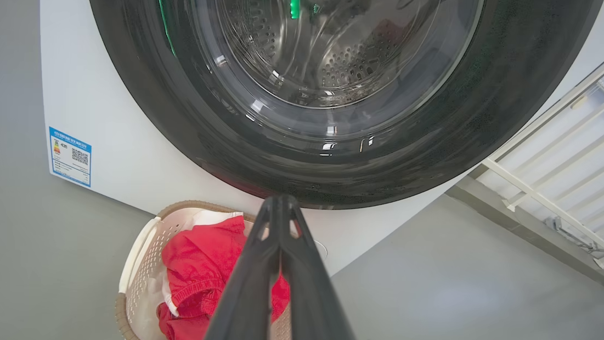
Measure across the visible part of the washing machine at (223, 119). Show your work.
True span ≈ 61.1 cm
Endpoints: (45, 119), (530, 119)
Span in pixels = 530 - 45 = 485 px
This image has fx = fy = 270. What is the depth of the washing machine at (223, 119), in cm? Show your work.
Distance = focal length * true span / span in pixels = 270 * 61.1 / 485 = 34.0 cm
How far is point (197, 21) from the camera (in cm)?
28.7
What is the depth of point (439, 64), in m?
0.288
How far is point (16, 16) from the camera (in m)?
0.658
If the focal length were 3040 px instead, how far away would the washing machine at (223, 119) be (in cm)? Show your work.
Distance = focal length * true span / span in pixels = 3040 * 61.1 / 485 = 383.0 cm
